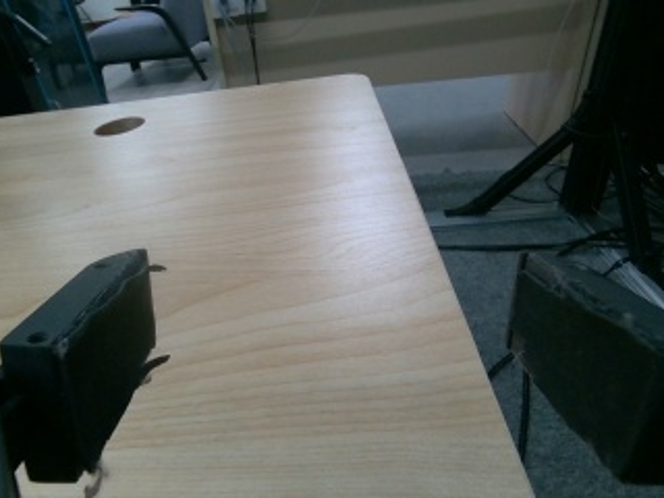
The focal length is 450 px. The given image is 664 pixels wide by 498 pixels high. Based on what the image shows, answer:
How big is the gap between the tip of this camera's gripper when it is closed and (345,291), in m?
0.094

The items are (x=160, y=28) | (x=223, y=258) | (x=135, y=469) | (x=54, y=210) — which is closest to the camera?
(x=135, y=469)

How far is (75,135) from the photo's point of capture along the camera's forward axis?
1.364 ft

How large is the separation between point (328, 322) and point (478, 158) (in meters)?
1.686

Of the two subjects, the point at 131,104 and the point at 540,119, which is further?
the point at 540,119

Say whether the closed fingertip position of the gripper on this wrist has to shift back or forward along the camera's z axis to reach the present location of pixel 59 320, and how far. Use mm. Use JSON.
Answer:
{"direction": "back", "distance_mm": 46}

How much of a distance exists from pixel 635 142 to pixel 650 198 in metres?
0.159

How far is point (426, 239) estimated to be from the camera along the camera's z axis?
234 millimetres

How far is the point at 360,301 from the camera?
20.0 cm

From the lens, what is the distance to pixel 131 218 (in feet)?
0.902

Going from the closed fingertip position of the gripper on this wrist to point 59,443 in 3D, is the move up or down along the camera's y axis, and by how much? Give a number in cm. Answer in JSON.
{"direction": "down", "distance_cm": 2.2}

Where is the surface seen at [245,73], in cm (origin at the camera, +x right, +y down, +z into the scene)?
(-29.1, -59.0, 149.5)

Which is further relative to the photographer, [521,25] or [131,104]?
[521,25]

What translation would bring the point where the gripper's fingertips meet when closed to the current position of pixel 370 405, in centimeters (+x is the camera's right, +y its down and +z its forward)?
(1.4, 4.8, 4.4)

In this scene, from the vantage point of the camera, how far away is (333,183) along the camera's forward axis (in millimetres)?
293

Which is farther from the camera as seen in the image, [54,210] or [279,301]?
[54,210]

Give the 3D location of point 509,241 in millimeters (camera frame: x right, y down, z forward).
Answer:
(483, -20, 1282)

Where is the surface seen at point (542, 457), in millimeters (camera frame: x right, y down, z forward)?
(346, 345, 773)

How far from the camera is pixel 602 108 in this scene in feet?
3.726

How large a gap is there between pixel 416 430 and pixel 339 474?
0.029m

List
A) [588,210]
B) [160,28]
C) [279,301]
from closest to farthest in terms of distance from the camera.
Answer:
[279,301], [588,210], [160,28]

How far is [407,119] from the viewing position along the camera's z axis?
211.8cm

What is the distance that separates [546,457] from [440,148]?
130.3cm

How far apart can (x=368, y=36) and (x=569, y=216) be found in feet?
2.700

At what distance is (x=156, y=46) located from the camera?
3.006 metres

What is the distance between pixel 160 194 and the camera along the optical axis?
30.0 cm

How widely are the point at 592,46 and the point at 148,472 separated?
175.4 centimetres
